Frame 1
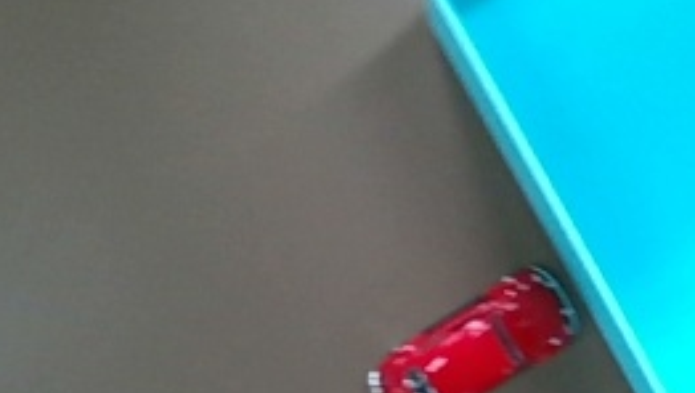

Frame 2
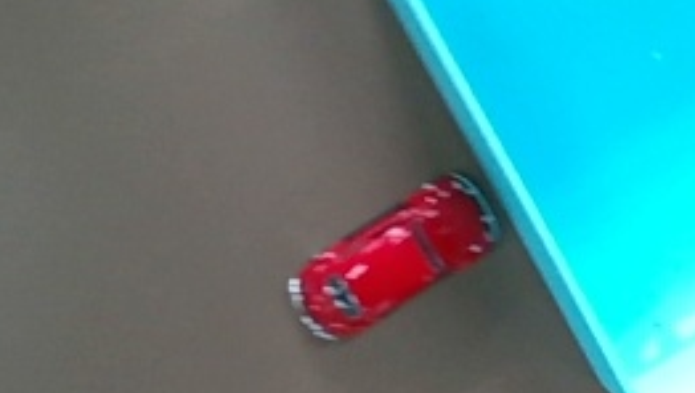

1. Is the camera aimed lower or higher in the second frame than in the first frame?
lower
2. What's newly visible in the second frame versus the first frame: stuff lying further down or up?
down
